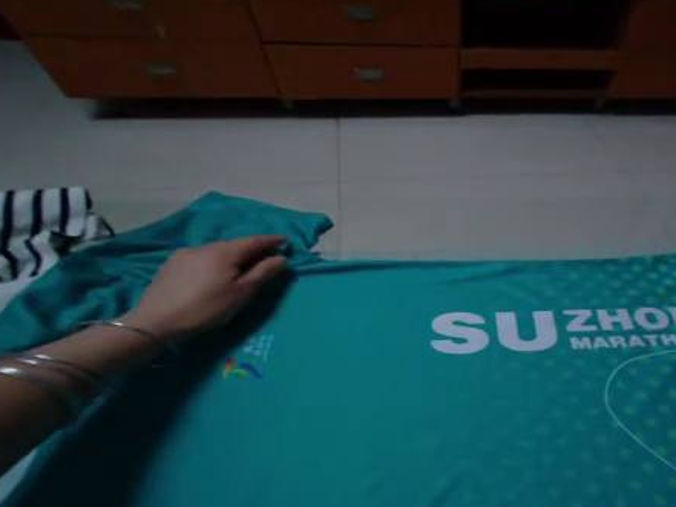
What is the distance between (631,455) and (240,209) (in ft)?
1.551

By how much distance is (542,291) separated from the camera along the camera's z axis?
15.83 inches

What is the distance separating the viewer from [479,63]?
1393mm

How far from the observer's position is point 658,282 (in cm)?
38.3

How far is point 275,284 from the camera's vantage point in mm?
447

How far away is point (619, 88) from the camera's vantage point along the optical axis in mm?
1366

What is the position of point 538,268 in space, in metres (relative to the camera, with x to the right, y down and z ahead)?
(0.183, 0.016, 0.425)

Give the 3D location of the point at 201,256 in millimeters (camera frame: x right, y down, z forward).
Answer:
(-89, 5, 411)

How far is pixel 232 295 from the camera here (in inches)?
15.91

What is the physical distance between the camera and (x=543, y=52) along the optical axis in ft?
4.391

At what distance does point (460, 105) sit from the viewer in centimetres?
157.7

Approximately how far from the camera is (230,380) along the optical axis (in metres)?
0.389

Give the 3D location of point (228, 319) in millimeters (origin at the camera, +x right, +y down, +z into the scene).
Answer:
(-73, 66, 403)
